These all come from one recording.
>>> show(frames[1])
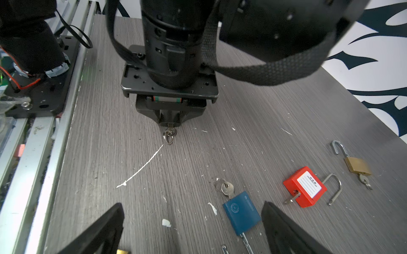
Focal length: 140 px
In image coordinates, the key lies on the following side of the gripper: right.
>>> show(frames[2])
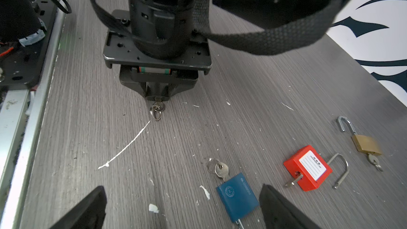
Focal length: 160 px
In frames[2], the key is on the right.
